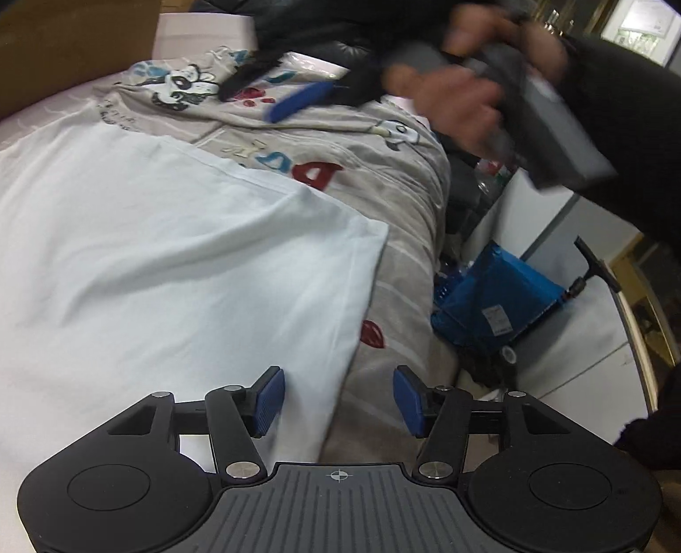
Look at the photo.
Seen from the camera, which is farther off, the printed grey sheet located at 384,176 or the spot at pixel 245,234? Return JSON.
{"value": "printed grey sheet located at 384,176"}
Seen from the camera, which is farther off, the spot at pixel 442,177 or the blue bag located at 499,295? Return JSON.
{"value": "blue bag located at 499,295"}
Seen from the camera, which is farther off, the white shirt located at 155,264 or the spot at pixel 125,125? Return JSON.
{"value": "spot at pixel 125,125"}
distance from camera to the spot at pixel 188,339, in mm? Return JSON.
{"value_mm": 153}
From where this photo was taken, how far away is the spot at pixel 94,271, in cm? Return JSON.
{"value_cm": 15.5}
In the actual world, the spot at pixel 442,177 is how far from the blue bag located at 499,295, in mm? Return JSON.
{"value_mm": 764}
